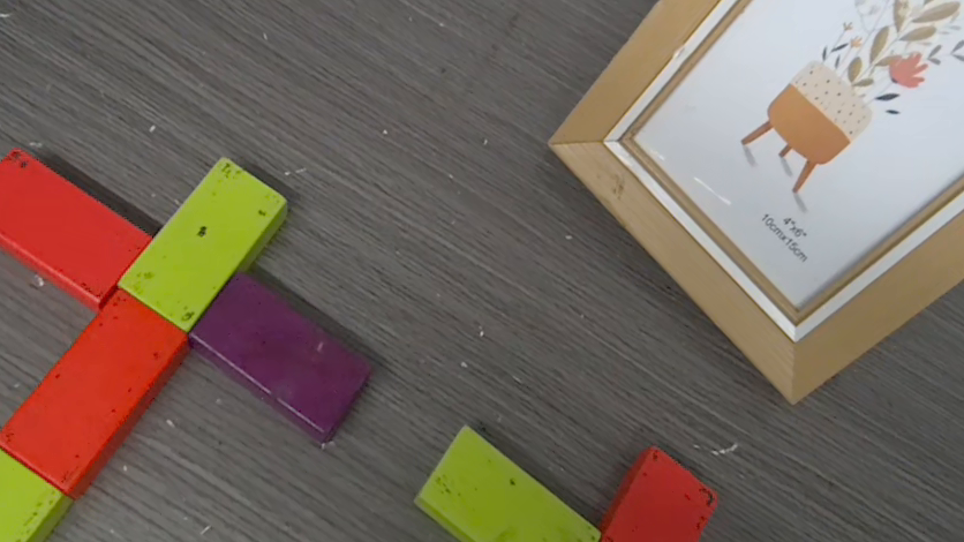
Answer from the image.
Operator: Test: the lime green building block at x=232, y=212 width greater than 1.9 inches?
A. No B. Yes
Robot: A
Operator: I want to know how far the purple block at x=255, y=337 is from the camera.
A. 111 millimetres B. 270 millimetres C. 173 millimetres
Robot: B
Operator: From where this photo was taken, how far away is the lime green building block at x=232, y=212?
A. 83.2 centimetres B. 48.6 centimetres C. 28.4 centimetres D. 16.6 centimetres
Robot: C
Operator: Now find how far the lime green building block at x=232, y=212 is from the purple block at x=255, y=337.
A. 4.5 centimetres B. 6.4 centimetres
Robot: A
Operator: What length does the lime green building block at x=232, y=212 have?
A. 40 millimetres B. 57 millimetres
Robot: B
